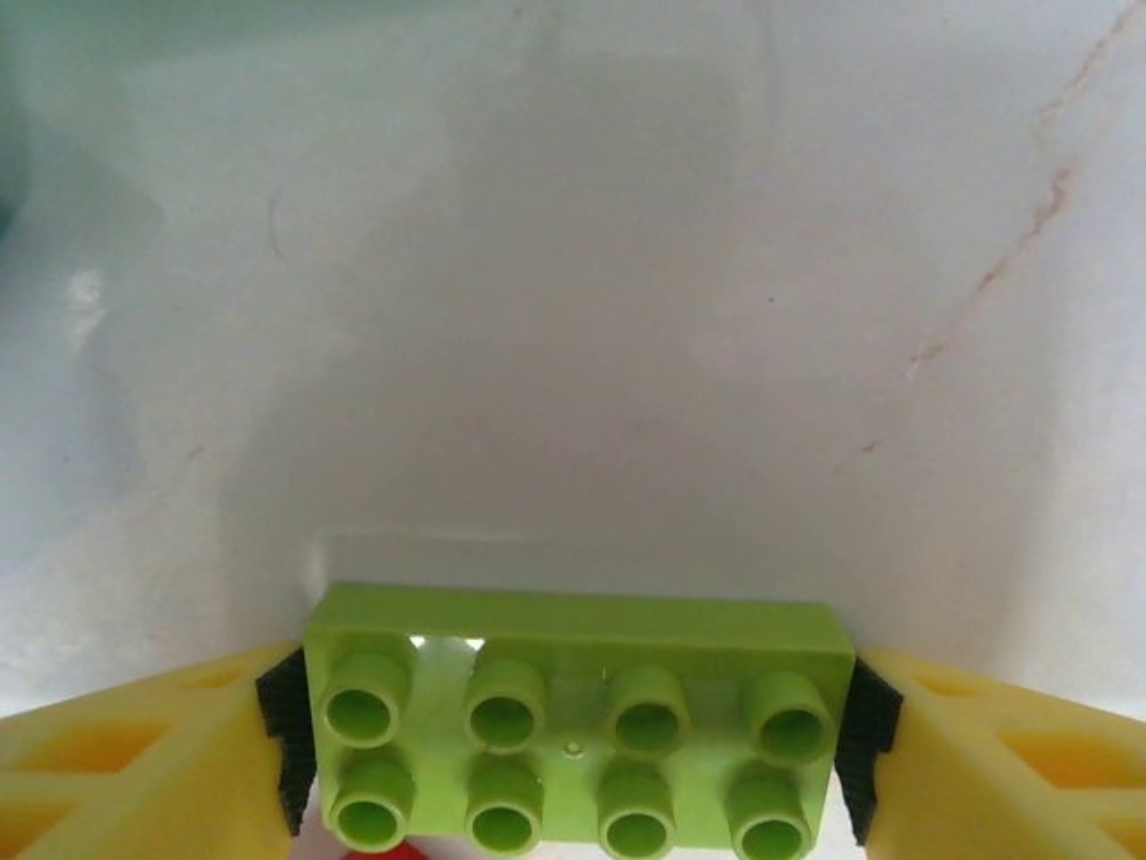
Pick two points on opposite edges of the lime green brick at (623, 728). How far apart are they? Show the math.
Real size: about 6.0 cm
Edges: (314, 715), (835, 738)
Apparent size = sqrt((835 - 314)^2 + (738 - 715)^2) = 522 px
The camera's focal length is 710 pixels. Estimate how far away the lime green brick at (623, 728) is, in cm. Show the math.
Depth = focal length * real size / apparent size = 710 * 6.0 / 522 = 8.2 cm
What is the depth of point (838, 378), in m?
0.079
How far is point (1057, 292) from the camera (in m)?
0.075
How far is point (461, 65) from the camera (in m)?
0.069
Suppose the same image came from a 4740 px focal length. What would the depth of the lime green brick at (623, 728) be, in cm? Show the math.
Depth = focal length * real size / apparent size = 4740 * 6.0 / 522 = 54.5 cm
